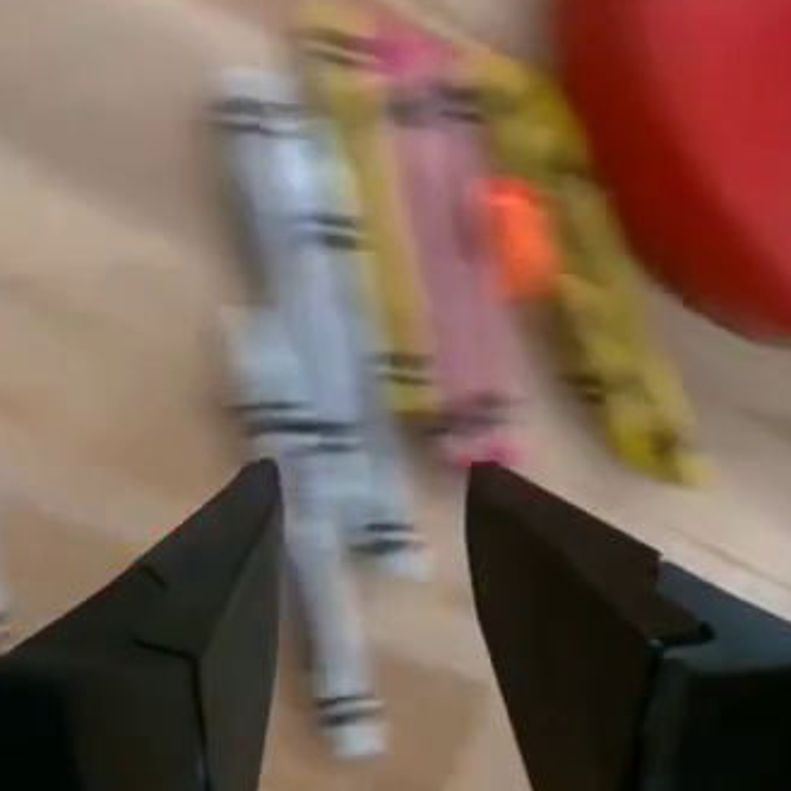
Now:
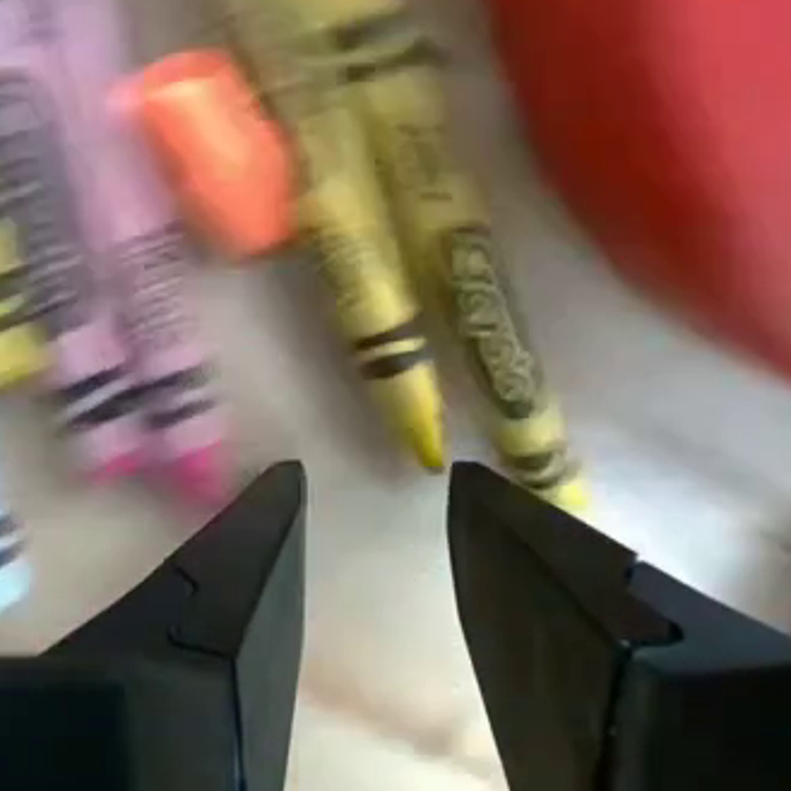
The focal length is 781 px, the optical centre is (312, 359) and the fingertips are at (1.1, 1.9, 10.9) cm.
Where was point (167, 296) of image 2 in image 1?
[485, 352]
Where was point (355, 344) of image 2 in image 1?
[579, 381]
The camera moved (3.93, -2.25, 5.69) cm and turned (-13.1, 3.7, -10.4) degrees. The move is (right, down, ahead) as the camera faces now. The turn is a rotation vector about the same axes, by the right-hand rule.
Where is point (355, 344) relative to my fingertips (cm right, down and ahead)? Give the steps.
Same point in image 1: (579, 381)
Lens distortion: small
Corrected for the turn = (579, 381) rotated by (13.1, -3.7, 10.4) degrees = (535, 246)
Disparity in x = 535 - 355 = 180 px
Pixels from centre = 535 - 312 = 223 px
Depth = (focal length × move right - pixels from centre × move ahead) / disparity = (781 × 3.93 - 223 × 5.69) / 180 = (3069.33 - 1268.87) / 180 = 1800.46 / 180 = 10.0 cm
Right of the camera = (x - centre x) × depth / focal length = (355 - 312) × 10.0 / 781 = 0.6 cm
Down from the camera = (y - centre y) × depth / focal length = (344 - 359) × 10.0 / 781 = -0.2 cm
Offset = (right, down, depth) - fingertips = (0.6, -0.2, 10.0) - (1.1, 1.9, 10.9) = (-0.5, -2.1, -0.9) cm
Between the fingers? no
